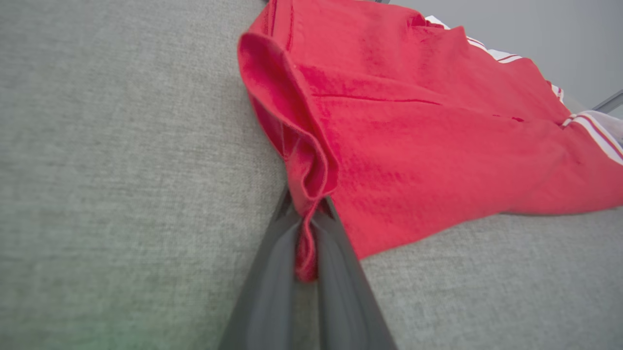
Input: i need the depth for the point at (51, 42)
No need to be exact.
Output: About 10 centimetres
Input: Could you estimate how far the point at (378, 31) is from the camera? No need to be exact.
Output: About 19 centimetres
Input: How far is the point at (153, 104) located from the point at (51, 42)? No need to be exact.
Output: About 6 centimetres
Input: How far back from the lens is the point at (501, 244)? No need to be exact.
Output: About 12 centimetres
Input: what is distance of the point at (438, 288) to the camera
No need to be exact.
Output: About 9 centimetres
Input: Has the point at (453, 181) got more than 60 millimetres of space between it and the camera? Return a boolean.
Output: True
